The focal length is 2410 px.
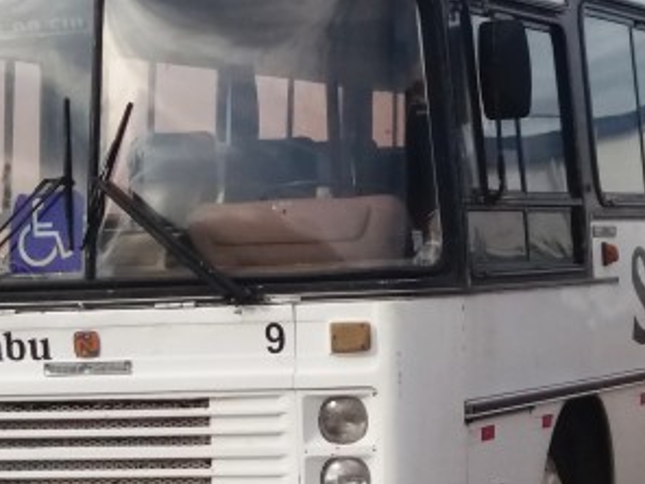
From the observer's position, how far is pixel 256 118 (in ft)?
30.0

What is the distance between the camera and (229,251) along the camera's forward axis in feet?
29.5

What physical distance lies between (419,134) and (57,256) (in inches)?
57.1

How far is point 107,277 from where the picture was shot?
9.09 metres

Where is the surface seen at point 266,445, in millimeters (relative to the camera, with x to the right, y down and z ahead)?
(-204, 749, 8864)

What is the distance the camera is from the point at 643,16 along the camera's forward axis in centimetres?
1203

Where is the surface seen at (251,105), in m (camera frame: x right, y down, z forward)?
(-0.27, -0.51, 9.14)

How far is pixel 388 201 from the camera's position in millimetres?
9070

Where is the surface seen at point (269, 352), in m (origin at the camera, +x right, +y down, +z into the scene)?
(-0.20, 0.40, 8.85)

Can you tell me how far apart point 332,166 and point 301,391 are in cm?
88

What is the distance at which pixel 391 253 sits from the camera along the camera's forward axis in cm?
897

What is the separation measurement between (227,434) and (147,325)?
1.66 ft

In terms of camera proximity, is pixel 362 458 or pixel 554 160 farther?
pixel 554 160

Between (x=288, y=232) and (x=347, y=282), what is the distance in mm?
318

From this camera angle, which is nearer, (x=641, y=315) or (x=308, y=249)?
(x=308, y=249)

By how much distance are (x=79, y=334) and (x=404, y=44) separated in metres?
1.64

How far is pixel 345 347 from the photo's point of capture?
877 cm

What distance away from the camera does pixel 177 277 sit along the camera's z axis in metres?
8.99

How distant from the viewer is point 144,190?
916cm

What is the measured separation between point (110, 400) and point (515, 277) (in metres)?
1.79
